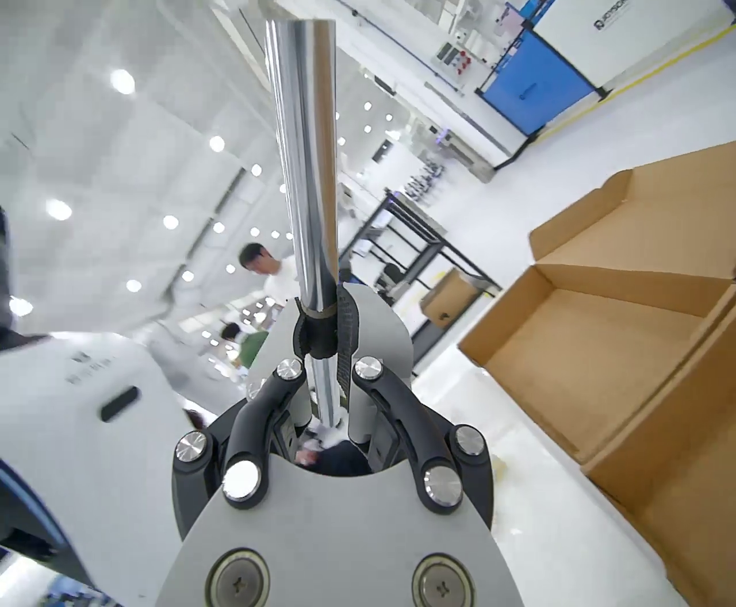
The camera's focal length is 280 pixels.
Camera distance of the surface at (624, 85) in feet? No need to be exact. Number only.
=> 7
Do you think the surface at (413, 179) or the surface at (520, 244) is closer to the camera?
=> surface at (520, 244)
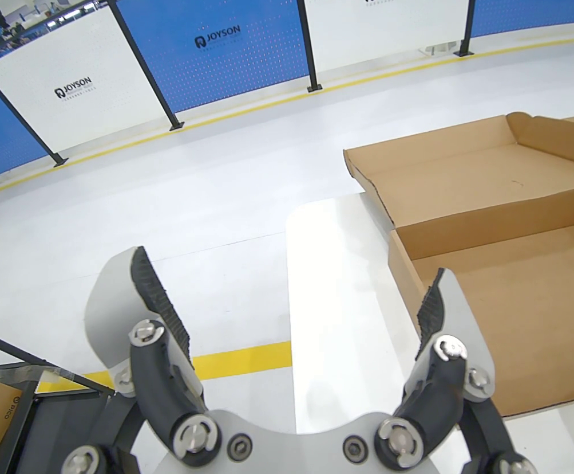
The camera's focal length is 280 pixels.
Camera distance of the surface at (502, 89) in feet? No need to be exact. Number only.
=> 7
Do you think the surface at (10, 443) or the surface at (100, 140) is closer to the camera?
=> surface at (10, 443)
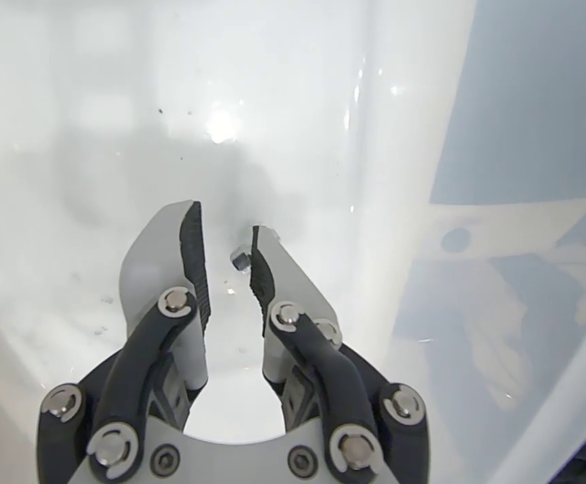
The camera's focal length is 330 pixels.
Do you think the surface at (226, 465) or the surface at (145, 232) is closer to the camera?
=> surface at (226, 465)
